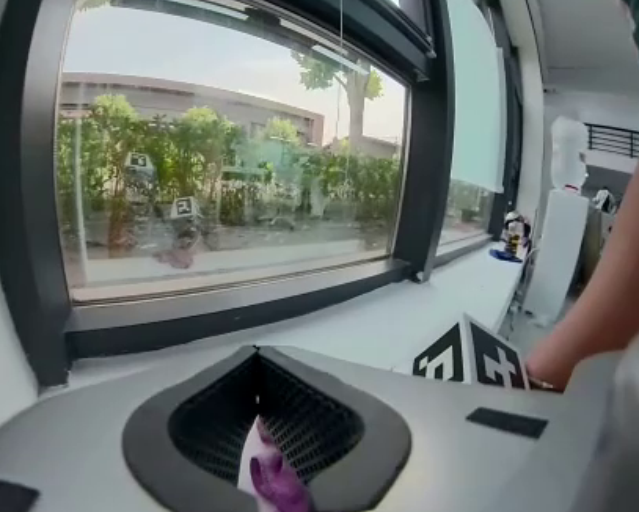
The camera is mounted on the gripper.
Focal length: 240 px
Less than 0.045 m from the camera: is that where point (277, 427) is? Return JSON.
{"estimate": false}

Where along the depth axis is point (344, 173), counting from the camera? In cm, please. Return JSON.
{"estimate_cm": 60.1}

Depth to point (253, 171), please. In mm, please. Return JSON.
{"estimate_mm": 433}

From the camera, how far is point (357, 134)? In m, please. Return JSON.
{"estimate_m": 0.591}

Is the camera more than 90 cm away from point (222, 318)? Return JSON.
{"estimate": false}

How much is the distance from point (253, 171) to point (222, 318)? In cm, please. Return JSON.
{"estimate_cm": 28.2}

